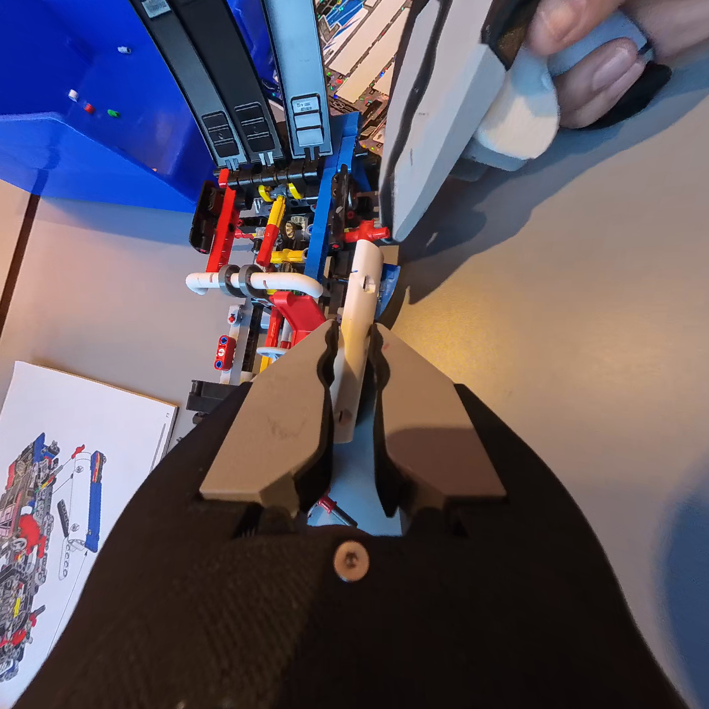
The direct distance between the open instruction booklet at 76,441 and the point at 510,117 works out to thirty-six centimetres.
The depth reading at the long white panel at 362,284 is fourteen centimetres.
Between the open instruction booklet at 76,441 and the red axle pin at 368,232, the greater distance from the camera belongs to the open instruction booklet.
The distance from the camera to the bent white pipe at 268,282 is fourteen centimetres.
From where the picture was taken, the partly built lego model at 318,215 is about sixteen centimetres away.
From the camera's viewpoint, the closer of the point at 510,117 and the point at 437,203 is the point at 510,117.
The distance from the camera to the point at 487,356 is seventeen centimetres.
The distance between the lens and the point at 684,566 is thirteen centimetres.
